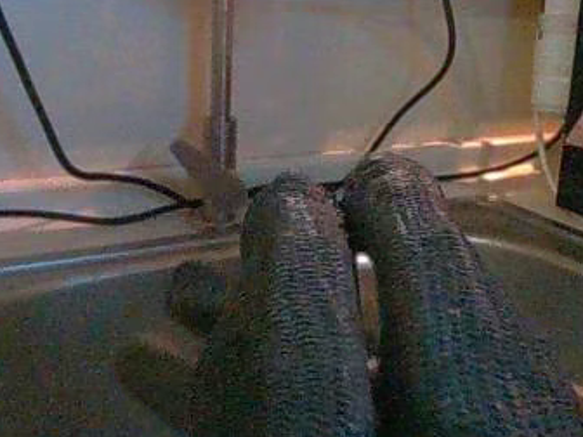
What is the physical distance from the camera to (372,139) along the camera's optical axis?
27.00 inches

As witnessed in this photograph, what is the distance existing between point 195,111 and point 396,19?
0.220 meters

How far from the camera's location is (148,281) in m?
0.500

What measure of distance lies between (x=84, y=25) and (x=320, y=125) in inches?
9.31

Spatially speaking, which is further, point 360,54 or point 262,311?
point 360,54

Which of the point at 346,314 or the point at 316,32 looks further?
the point at 316,32

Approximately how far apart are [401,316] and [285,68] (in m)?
0.565

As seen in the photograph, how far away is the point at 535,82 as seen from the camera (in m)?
0.670

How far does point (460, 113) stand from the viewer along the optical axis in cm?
73.5

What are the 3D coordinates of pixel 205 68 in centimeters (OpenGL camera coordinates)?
(-7.2, 12.4, -57.5)

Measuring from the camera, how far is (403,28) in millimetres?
662

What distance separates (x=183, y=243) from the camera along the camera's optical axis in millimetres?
527

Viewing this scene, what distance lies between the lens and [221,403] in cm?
6.3

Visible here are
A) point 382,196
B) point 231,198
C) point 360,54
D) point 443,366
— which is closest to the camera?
point 443,366

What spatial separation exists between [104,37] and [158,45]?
0.044 meters

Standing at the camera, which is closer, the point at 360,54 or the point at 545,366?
the point at 545,366

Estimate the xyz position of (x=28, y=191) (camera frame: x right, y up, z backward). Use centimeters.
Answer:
(-19.9, 2.0, -52.7)

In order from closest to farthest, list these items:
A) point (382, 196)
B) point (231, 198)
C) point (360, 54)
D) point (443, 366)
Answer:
1. point (443, 366)
2. point (382, 196)
3. point (231, 198)
4. point (360, 54)

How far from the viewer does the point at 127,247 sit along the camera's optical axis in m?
0.512

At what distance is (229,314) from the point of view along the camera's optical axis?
0.073m

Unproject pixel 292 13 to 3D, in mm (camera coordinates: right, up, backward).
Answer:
(0, 179, -601)

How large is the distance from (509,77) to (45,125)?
1.653 ft

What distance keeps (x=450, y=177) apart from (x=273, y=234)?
26.54 inches
